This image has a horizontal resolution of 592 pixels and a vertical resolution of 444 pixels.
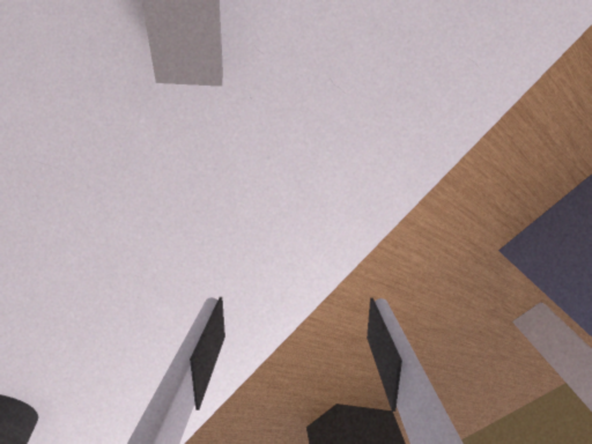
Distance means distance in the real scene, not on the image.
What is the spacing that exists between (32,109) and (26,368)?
8.27 inches

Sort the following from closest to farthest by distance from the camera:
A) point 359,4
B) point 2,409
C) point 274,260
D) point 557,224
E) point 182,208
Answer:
point 359,4 → point 182,208 → point 274,260 → point 2,409 → point 557,224

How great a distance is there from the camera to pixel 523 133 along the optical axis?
125.0 cm

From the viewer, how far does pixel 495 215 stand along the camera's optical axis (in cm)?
151.1

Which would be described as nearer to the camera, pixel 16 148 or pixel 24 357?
pixel 16 148

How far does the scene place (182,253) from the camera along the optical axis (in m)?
0.193

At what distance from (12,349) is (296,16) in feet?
0.938

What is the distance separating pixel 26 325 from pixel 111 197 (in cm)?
12.7

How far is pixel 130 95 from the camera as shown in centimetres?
13.5

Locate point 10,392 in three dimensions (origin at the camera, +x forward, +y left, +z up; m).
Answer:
(0.244, 0.232, -0.139)

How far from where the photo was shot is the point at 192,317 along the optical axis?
0.230 meters

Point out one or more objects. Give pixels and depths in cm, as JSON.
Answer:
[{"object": "block", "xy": [185, 41], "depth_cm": 10.5}]

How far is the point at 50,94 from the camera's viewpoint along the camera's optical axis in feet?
0.425

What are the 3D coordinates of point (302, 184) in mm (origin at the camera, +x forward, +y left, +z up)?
(179, -4, 22)

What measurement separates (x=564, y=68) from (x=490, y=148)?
1.142 feet

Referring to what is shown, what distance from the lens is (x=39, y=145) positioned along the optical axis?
0.461 feet

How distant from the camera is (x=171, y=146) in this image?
15.2 centimetres

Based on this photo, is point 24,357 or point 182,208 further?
point 24,357
